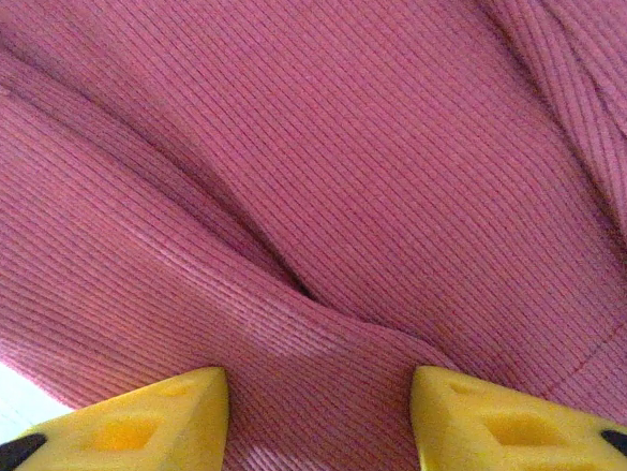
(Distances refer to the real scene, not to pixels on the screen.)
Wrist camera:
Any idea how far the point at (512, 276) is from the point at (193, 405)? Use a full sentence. The point at (512, 276) and the point at (193, 405) are 2.6 inches apart.
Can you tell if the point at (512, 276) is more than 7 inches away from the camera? No.
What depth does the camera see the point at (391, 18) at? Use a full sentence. The depth of the point at (391, 18) is 3.0 inches.
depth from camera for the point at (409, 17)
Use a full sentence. The z-distance from the camera to the point at (409, 17) is 3.0 inches.
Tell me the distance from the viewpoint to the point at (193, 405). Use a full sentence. Judging by eye, the point at (193, 405) is 2.9 inches from the camera.
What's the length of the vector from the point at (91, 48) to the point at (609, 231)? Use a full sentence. In the real scene, the point at (91, 48) and the point at (609, 231) are separated by 4.3 inches, point to point.
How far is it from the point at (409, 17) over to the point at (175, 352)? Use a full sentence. The point at (175, 352) lies at a distance from the point at (409, 17) of about 3.3 inches.
